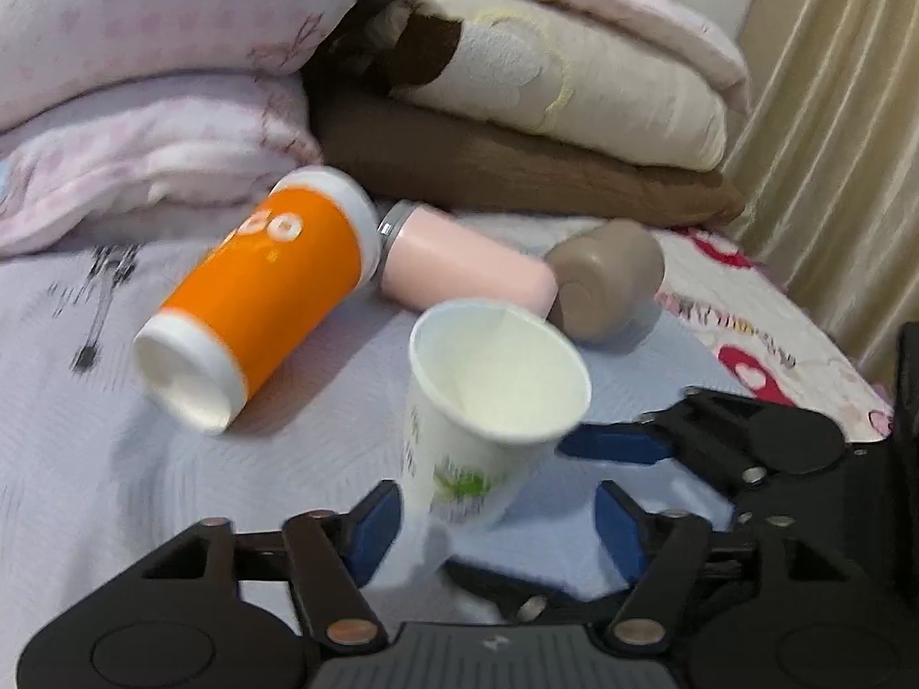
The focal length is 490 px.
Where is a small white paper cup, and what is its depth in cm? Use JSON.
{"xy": [459, 422], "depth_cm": 14.9}
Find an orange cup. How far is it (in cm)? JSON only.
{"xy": [237, 316], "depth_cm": 18.6}
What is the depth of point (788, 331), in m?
0.582
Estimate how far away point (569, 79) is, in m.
0.444
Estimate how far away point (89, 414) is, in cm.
17.7
